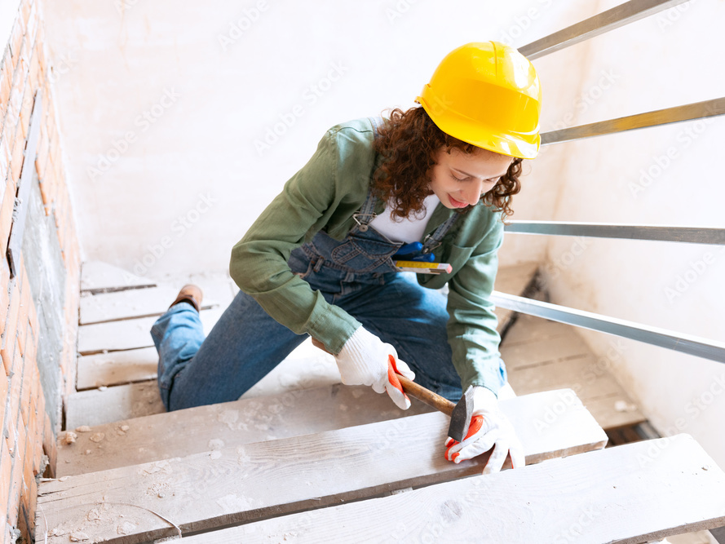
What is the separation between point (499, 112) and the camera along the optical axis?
125 cm

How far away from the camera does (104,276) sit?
2.68 meters

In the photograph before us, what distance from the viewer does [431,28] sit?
2580mm

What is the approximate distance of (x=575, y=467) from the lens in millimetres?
1244

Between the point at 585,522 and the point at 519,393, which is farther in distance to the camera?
the point at 519,393

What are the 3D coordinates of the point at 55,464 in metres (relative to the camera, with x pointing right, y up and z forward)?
(-0.77, -0.48, 1.49)

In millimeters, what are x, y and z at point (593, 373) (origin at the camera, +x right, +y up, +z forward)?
(1210, -530, 3180)

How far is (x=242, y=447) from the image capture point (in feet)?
4.28

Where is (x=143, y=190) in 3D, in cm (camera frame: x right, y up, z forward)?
(-97, 36, 263)

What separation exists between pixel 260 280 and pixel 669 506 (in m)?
0.98

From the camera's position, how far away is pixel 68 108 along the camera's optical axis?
7.79 feet

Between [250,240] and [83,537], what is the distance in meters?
0.72

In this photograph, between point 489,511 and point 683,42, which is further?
point 683,42

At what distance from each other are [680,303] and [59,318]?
2.39 m

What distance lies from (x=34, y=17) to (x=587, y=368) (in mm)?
2920

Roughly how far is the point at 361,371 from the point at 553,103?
2.00 meters

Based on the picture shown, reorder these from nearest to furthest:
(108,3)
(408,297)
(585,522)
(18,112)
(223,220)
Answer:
(585,522) < (18,112) < (408,297) < (108,3) < (223,220)

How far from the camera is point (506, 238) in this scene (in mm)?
3303

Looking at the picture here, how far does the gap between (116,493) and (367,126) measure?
0.99m

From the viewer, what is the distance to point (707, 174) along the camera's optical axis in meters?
2.32

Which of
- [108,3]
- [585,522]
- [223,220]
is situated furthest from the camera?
[223,220]

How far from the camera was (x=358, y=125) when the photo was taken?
147 centimetres

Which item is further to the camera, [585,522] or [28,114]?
[28,114]
